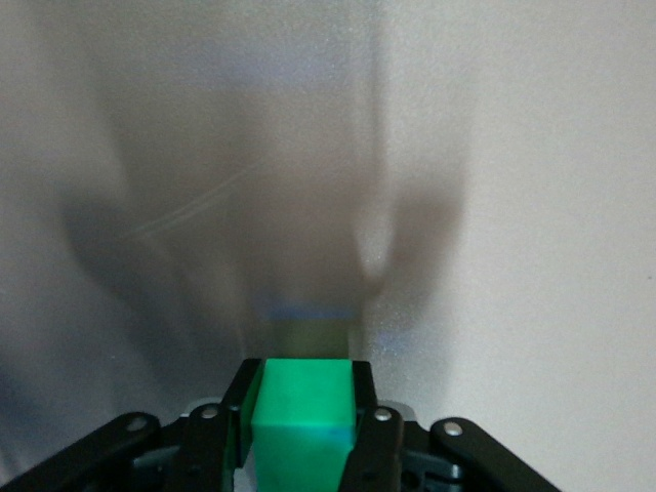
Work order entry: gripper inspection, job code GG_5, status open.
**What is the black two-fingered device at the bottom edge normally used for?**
Gripping and picking up objects

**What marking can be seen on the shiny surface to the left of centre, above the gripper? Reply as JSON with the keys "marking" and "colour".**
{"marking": "thin scratch-like lines", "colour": "pale"}

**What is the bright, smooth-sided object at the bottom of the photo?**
It is a green block held between the gripper's fingers.

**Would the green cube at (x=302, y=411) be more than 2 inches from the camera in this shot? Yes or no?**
yes

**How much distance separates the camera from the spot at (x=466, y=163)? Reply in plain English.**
That's 5.1 inches.

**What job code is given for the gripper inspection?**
The job code for the gripper inspection is GG_5.

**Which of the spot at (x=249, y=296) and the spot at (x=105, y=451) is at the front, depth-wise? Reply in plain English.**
The spot at (x=105, y=451) is closer to the camera.

